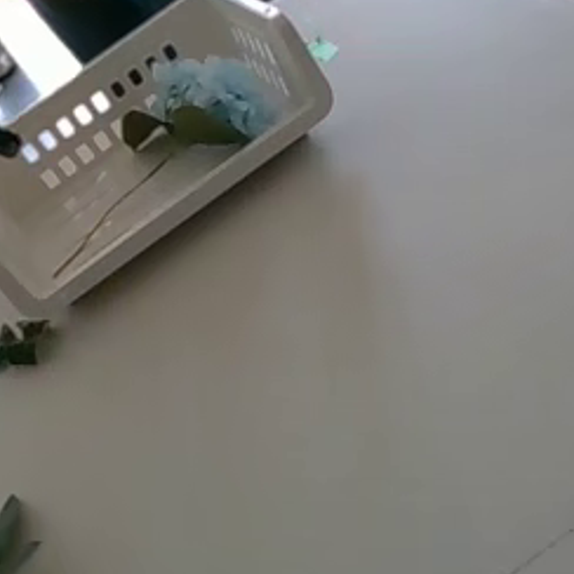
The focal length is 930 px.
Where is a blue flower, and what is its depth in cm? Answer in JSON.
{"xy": [234, 95], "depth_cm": 92.8}
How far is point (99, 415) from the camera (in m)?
0.76
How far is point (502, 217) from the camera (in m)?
0.69
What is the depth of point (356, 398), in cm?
62.6
